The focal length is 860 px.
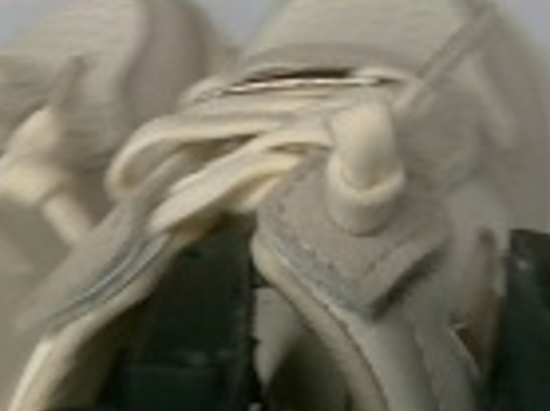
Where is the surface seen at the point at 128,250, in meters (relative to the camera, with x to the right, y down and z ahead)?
(-0.017, 0.006, 0.104)

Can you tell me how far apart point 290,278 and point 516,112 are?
3.30 inches

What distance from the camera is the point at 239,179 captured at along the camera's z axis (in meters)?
0.108

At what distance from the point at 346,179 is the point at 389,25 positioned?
7.7 centimetres

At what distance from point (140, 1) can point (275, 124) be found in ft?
0.275

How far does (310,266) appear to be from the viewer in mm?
90

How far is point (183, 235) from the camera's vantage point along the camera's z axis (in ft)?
0.352

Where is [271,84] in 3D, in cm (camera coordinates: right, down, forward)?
(0.0, -1.9, 13.6)

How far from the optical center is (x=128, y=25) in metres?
0.182

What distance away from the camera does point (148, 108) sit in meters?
0.171

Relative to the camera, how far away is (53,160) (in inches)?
4.77

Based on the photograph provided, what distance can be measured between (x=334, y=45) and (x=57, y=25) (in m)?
0.067

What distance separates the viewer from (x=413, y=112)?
0.121m

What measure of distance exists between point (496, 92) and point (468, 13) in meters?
0.018

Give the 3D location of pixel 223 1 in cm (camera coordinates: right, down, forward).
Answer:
(-1.4, -5.8, 24.9)

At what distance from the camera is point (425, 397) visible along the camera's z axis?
0.282ft

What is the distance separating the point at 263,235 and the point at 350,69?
55mm

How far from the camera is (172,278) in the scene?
89mm
